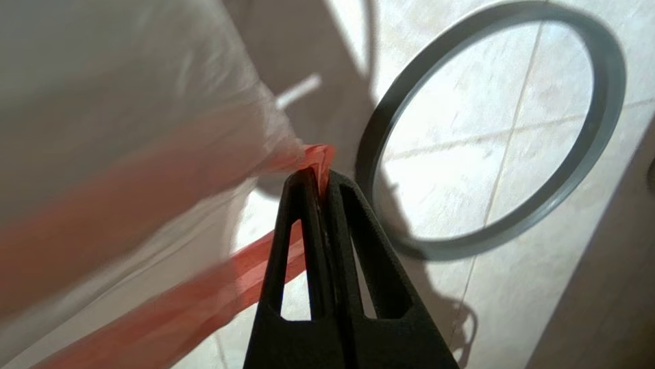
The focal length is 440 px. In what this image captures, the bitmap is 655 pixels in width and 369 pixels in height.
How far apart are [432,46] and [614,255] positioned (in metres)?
0.473

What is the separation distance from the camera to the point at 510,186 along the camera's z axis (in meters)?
0.470

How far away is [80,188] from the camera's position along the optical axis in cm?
26.9

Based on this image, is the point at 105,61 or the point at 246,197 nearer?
the point at 105,61

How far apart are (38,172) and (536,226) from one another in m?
0.500

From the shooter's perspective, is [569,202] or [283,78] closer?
[283,78]

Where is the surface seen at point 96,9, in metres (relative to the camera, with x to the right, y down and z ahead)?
(-0.119, -0.090, 0.219)

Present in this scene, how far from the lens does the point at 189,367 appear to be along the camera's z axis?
462 mm

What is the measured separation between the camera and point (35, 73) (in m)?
0.226

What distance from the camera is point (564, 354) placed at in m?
0.781

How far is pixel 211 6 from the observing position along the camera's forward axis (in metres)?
0.250

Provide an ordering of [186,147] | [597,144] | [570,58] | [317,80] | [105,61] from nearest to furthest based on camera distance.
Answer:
[105,61] < [186,147] < [317,80] < [570,58] < [597,144]

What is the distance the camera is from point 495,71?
0.375 meters

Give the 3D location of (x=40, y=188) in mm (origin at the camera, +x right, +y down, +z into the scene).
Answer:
(-180, 3, 260)

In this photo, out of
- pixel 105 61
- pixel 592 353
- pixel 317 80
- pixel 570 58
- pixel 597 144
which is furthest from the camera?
pixel 592 353

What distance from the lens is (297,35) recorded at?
0.973 ft

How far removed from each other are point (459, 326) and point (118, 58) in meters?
0.536

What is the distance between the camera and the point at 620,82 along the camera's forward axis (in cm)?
43.8

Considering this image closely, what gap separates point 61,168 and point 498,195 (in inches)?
15.74

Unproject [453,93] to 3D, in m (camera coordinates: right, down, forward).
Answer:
(0.100, -0.073, 0.372)

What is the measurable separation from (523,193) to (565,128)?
0.076 metres

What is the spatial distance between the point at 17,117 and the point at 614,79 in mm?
482

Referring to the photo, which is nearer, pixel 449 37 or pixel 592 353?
pixel 449 37
